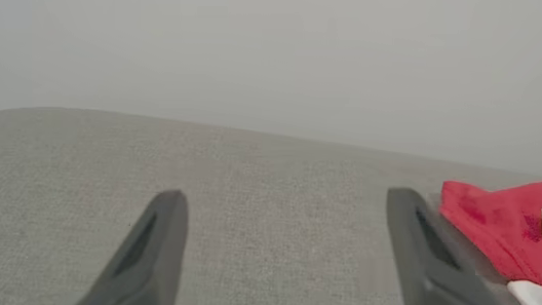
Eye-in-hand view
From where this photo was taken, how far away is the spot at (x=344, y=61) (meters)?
0.595 meters
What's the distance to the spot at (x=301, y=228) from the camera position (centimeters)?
35.1 centimeters
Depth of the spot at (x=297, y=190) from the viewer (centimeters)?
39.1 centimeters
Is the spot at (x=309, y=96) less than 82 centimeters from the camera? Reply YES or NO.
YES
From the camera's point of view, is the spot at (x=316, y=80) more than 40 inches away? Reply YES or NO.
NO
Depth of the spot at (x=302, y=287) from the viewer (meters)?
0.302 meters
